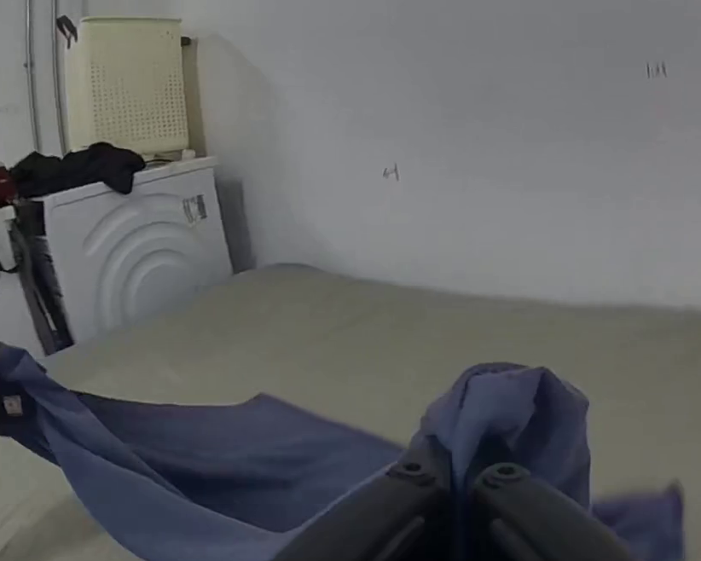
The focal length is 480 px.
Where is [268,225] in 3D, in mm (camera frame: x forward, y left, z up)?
(1554, 268, 172)

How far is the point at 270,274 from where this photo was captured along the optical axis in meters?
1.37

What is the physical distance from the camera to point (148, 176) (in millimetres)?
1293

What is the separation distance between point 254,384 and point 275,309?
0.33 metres

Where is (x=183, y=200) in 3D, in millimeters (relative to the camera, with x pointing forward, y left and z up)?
(1391, 501, 223)

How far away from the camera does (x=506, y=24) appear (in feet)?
2.83

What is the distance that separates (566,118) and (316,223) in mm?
773

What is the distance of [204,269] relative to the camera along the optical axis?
57.82 inches

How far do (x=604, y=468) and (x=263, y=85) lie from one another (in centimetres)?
133.5

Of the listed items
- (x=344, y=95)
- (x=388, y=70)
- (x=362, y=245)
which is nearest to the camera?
(x=388, y=70)

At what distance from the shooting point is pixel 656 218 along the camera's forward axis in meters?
0.79

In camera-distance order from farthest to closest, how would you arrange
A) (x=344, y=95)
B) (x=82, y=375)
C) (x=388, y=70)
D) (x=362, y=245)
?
(x=362, y=245) → (x=344, y=95) → (x=388, y=70) → (x=82, y=375)

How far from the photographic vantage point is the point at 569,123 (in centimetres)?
84.6

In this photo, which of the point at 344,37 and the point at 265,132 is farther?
the point at 265,132

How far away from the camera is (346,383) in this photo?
0.74 meters

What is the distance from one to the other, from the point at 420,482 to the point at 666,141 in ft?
2.96

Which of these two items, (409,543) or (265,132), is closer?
(409,543)

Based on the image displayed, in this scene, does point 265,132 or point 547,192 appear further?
point 265,132

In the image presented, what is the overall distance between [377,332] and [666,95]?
0.70m

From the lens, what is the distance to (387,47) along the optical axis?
106.9 cm

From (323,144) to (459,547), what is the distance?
1278 mm

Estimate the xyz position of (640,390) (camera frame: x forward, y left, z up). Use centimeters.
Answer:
(55.8, -37.8, -15.8)

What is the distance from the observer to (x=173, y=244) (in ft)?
4.52
